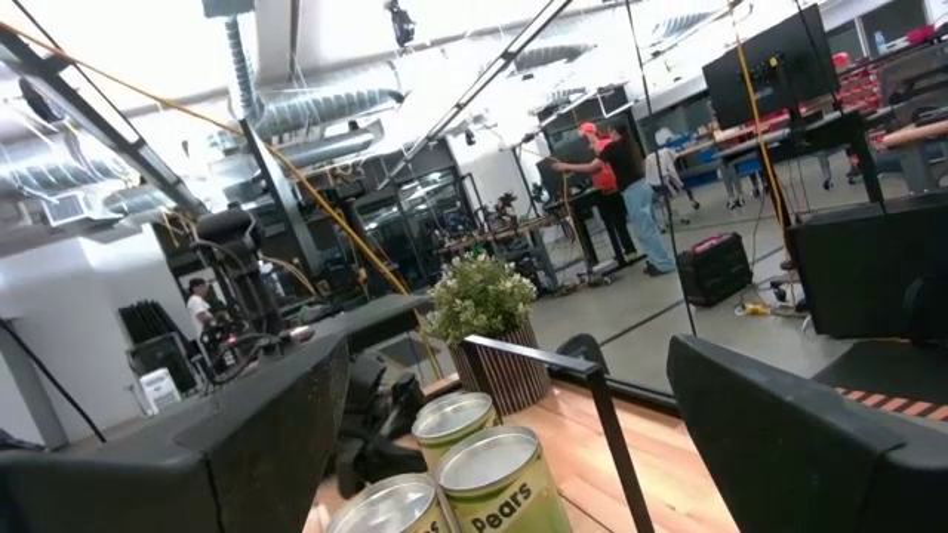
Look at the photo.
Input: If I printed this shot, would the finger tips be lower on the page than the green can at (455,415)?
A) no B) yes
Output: A)
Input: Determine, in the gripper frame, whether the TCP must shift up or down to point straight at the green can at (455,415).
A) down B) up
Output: A)
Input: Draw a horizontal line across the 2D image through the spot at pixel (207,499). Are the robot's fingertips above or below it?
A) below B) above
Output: B)
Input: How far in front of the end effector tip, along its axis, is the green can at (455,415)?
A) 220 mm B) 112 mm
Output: A)
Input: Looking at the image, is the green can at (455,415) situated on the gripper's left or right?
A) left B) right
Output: A)
